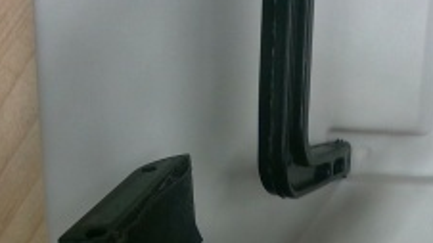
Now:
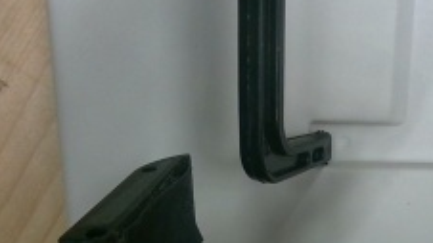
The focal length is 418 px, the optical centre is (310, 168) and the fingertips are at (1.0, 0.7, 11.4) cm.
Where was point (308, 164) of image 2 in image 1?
[328, 177]
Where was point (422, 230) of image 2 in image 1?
out of view
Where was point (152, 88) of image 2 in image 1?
[151, 85]
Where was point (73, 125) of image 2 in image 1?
[58, 125]
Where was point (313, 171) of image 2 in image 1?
[332, 184]
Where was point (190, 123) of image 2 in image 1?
[194, 124]
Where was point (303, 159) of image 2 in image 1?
[323, 171]
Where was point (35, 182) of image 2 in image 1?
[12, 189]
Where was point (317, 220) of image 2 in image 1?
[333, 240]
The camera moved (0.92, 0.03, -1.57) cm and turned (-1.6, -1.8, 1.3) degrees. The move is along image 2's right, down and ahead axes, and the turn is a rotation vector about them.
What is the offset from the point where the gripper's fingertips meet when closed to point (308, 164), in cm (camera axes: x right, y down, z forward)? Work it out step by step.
Match in image 1: (328, 177)
Lens distortion: small
With the camera's turn undone = (328, 177) rotated by (1.6, 1.8, -1.3) degrees = (341, 165)
Parallax in x = 341 - 308 = 33 px
Pixels from centre = 341 - 310 = 31 px
Depth = (focal length * move right - pixels from centre * move ahead) / parallax = (418 * 0.92 - 31 * (-1.57)) / 33 = (384.56 - (-48.67)) / 33 = 433.23 / 33 = 13.1 cm
Right of the camera = (x - centre x) * depth / focal length = (308 - 310) * 13.1 / 418 = -0.1 cm
Down from the camera = (y - centre y) * depth / focal length = (164 - 168) * 13.1 / 418 = -0.1 cm
Offset = (right, down, depth) - fingertips = (-0.1, -0.1, 13.1) - (1.0, 0.7, 11.4) = (-1.1, -0.8, 1.7) cm
Is that point where the fingertips would close? no
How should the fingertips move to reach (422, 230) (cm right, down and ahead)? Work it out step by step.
Match in image 1: out of view, so can't triangulate
Depth by eye ≈ 15.2 cm
Right of the camera = (x - centre x) * depth / focal length = (422 - 310) * 15.2 / 418 = 4.1 cm
Down from the camera = (y - centre y) * depth / focal length = (230 - 168) * 15.2 / 418 = 2.3 cm
Offset = (right, down, depth) - fingertips = (4.1, 2.3, 15.2) - (1.0, 0.7, 11.4) = (3.1, 1.6, 3.8) cm
Is that point where the fingertips would close? no
